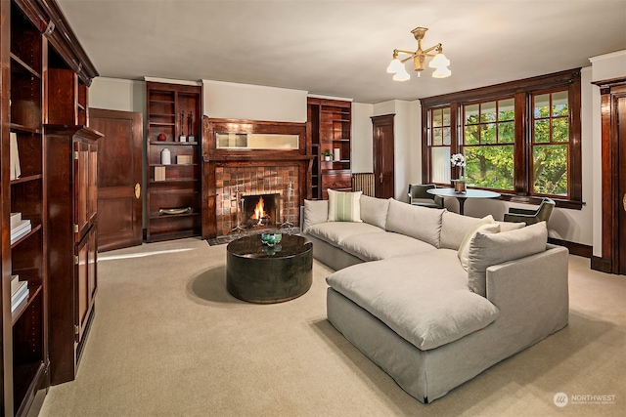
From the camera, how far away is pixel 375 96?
23.9 ft

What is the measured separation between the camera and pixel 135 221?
552 cm

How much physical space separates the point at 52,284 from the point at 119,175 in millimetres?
3518

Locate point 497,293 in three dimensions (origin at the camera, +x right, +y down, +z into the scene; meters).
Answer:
(1.16, 0.53, 2.24)

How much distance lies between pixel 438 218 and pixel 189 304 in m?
2.63

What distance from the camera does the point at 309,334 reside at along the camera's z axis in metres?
2.72

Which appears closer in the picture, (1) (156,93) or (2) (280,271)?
(2) (280,271)

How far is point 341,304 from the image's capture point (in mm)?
2664

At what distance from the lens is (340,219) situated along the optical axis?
492 centimetres

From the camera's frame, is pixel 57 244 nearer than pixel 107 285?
Yes

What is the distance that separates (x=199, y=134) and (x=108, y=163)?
1.53 meters

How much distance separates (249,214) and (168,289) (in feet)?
9.42

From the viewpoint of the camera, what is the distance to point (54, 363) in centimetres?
216

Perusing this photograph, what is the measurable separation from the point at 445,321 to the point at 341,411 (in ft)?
2.43

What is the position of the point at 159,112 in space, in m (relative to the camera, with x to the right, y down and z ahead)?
(-2.57, -1.61, 5.98)

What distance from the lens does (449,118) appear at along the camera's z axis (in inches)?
279

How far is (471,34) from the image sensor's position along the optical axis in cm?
368

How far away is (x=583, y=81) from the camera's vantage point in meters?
4.94

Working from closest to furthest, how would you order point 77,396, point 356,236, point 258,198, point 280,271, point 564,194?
point 77,396
point 280,271
point 356,236
point 564,194
point 258,198

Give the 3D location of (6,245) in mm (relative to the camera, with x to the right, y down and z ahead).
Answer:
(-1251, 152, 1454)

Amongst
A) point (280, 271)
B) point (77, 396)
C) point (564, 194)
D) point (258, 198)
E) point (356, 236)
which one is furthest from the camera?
point (258, 198)

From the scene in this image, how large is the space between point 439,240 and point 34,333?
3.36 m

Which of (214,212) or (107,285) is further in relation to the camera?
(214,212)
